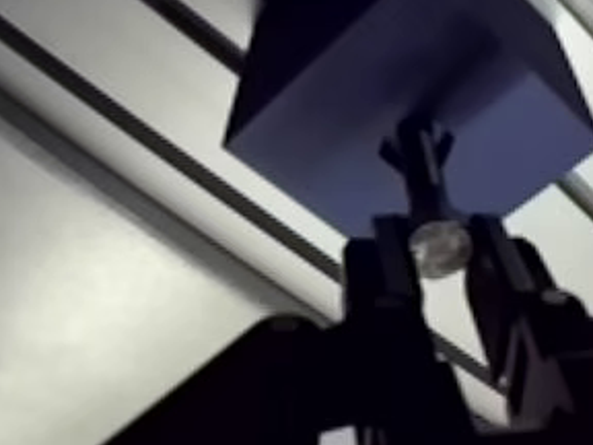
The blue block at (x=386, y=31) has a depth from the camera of 18.8 cm.
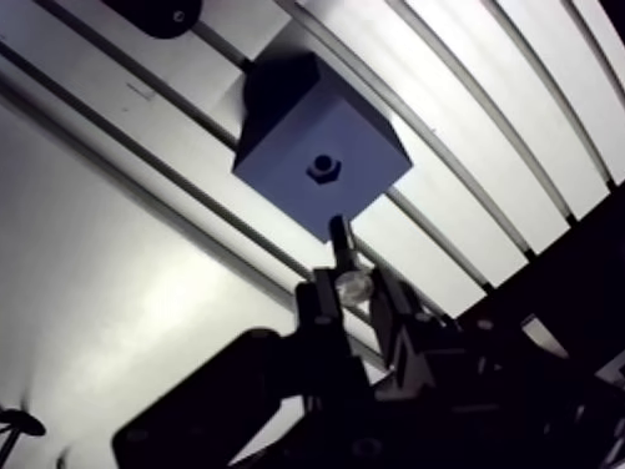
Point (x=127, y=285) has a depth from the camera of 38.7 cm.
